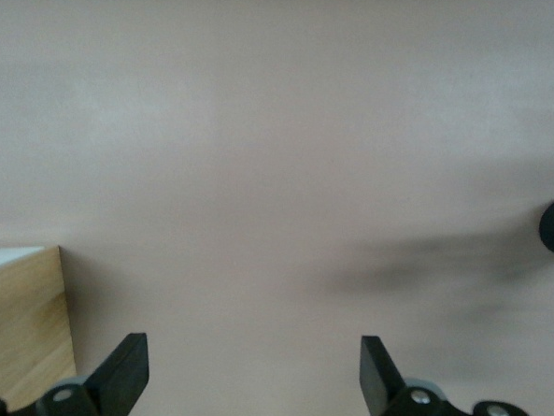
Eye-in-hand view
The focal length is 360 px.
Depth estimate for pixel (x=439, y=216), please.
(a) 560 millimetres
(b) 2468 millimetres
(c) 1175 millimetres
(d) 267 millimetres

(a) 560 millimetres

How far from the camera would you say pixel (x=550, y=129) is?
(a) 539 millimetres
(b) 373 millimetres
(c) 258 millimetres

(a) 539 millimetres

How far from pixel (x=427, y=84) is pixel (x=439, y=216)?
(a) 200 millimetres
(b) 379 millimetres
(c) 106 millimetres

(a) 200 millimetres

What's the z-distance of pixel (x=535, y=367) from the camera?
(a) 281 millimetres
(b) 593 millimetres

(b) 593 millimetres

Camera-to-pixel (x=93, y=241) range?
(a) 301 millimetres
(b) 1083 millimetres
(c) 571 millimetres

(c) 571 millimetres

